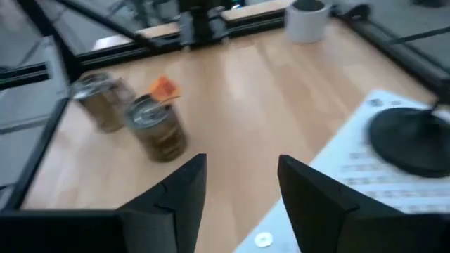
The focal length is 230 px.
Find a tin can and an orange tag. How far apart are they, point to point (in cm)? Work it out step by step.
Tin can: at (152, 120), depth ≈ 32.3 cm
Orange tag: at (163, 88), depth ≈ 34.9 cm
Offset across the image ≈ 5.0 cm
Depth offset = 34.9 − 32.3 = 2.6 cm
Total distance = √(offset across the image² + depth offset²) = √(5.0² + 2.6²) = 5.6 cm
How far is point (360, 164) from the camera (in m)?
0.182
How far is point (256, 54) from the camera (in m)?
0.553
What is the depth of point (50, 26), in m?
0.526
